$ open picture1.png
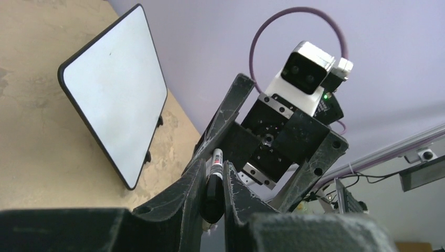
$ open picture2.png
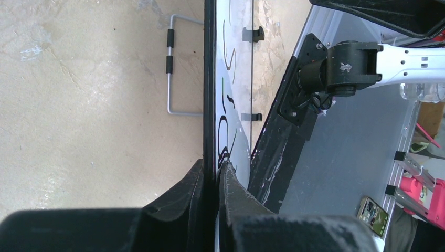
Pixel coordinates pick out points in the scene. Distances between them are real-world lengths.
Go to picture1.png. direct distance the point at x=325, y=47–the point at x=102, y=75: 645 millimetres.
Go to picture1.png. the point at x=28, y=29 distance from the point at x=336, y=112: 673 millimetres.
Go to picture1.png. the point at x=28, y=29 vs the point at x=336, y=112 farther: The point at x=28, y=29.
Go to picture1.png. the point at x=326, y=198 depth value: 803 millimetres.
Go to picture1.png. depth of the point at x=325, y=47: 715 millimetres.
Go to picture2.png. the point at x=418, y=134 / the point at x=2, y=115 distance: 1269 millimetres.
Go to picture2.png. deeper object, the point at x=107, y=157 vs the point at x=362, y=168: The point at x=362, y=168.
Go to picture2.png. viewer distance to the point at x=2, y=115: 253 millimetres.
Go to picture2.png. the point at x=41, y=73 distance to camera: 268 millimetres.
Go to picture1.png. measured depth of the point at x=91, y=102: 373 millimetres.
